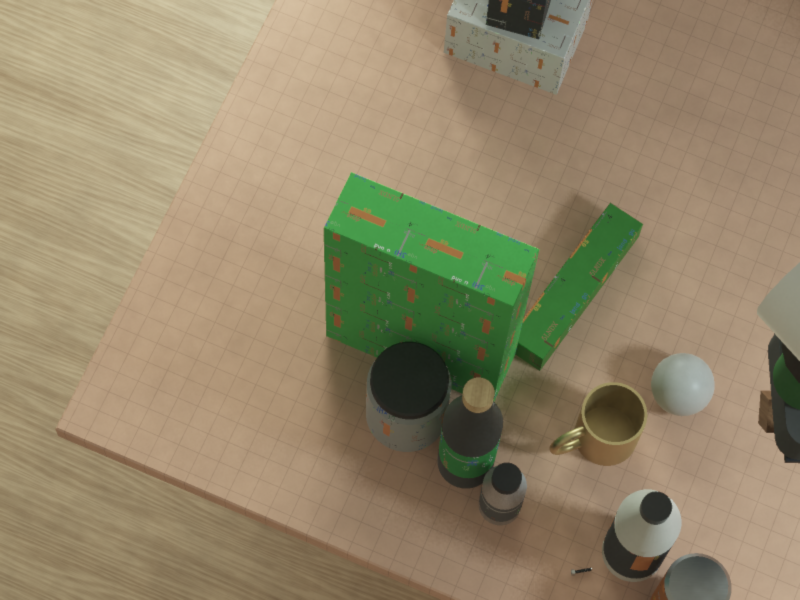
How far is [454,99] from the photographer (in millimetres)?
2334

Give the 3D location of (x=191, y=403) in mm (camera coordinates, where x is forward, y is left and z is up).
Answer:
(2198, 222, -110)

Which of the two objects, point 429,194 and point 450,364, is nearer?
point 450,364

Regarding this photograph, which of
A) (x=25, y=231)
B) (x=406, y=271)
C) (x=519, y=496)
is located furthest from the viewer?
(x=25, y=231)

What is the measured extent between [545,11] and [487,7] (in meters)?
0.08

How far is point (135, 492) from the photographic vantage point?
9.422 ft

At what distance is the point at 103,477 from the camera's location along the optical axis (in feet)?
9.44

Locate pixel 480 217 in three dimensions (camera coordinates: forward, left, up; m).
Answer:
(2.283, -0.089, 0.091)

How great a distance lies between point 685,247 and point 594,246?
0.371ft

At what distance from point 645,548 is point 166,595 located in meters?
0.99

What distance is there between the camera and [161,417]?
7.190ft

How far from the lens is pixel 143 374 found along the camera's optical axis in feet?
7.24

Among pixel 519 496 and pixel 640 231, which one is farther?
pixel 640 231

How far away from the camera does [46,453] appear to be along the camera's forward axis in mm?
2889

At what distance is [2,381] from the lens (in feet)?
9.60

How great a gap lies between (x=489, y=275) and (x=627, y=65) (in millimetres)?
517

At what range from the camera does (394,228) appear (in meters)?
1.95

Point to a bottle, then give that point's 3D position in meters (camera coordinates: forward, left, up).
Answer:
[502,494], at (2.077, -0.103, -0.196)
